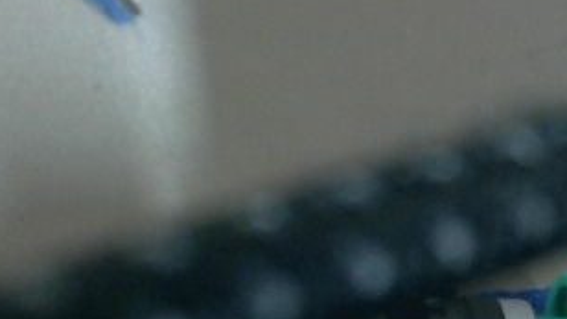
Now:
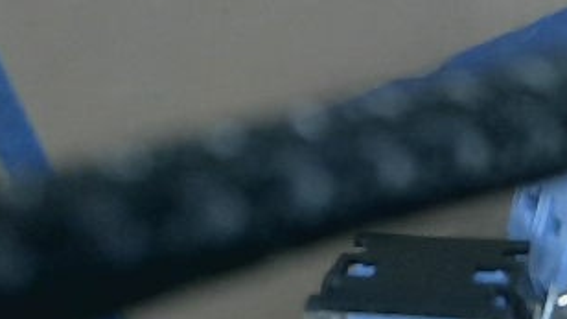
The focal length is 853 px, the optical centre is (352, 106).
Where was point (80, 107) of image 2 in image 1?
out of view
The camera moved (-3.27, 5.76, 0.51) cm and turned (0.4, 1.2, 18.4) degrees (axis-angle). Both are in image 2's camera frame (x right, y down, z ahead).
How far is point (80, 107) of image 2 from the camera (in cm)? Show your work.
Match in image 1: out of view, so can't triangulate
Depth ≈ 15.1 cm
